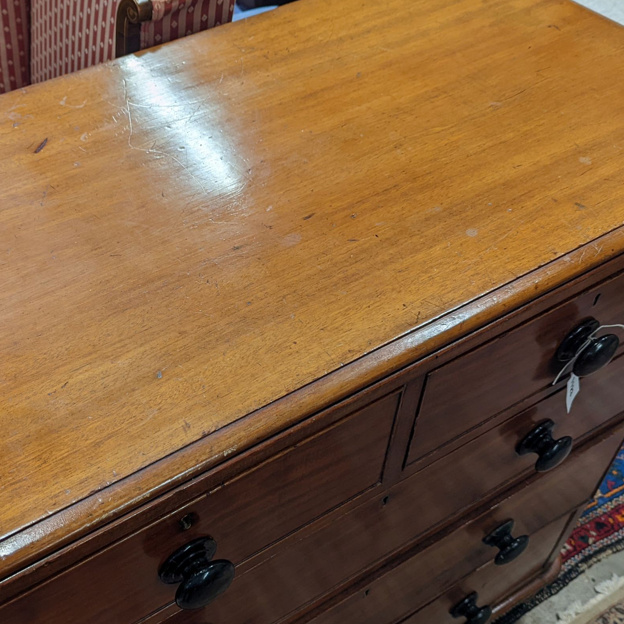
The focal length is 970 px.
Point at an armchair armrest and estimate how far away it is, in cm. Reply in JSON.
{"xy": [179, 0], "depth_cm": 118.2}
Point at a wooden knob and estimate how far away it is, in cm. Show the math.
Pixel: (197, 574)
Opposite edges: (160, 578), (236, 569)
Size in the image = √((236 − 160)² + (578 − 569)²) = 77 px
True size ≈ 6.4 cm
Distance from the camera = focal length × true size / size in the image = 970 × 6.4 / 77 = 80.6 cm
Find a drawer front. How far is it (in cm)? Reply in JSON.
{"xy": [139, 561], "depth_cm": 78.1}
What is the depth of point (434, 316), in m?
0.799
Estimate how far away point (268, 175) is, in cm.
91.0
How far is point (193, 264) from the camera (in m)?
0.840
